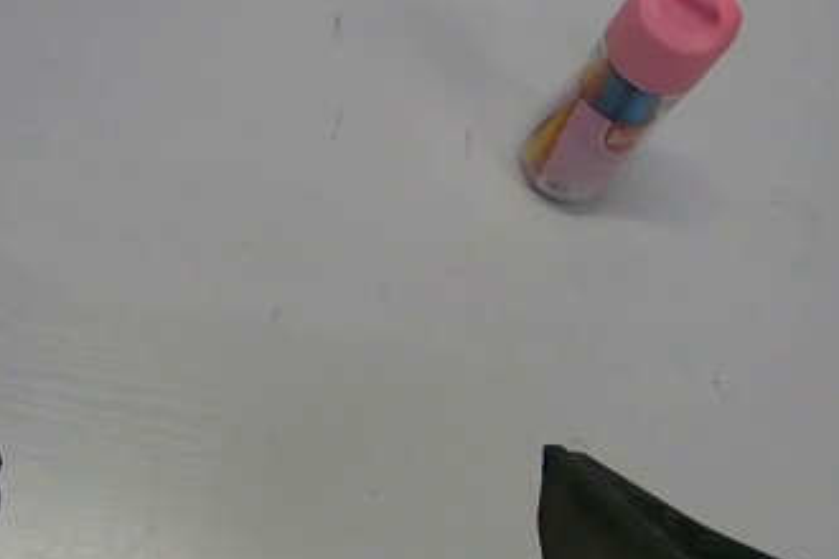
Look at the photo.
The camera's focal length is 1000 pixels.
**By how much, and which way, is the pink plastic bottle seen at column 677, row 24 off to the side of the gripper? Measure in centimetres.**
right: 14.2 centimetres

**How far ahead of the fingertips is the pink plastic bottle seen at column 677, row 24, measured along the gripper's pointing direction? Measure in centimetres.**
about 24.5 centimetres

